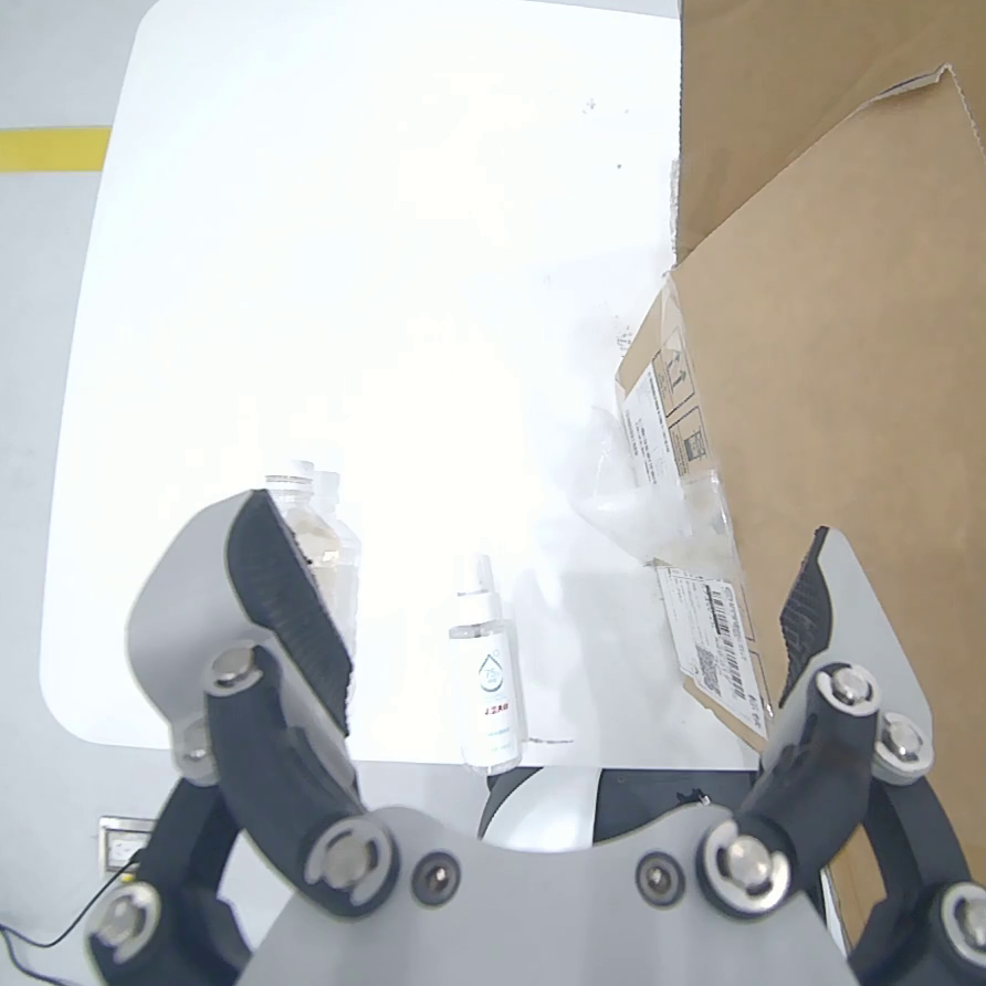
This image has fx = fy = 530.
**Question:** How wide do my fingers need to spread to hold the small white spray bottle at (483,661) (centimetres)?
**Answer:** Around 4.1 cm.

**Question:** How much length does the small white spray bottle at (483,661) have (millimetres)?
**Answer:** Around 140 mm.

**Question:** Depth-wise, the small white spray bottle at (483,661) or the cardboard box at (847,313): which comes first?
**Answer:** The cardboard box.

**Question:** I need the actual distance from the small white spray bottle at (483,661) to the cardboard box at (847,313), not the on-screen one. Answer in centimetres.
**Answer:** Around 27.1 cm.

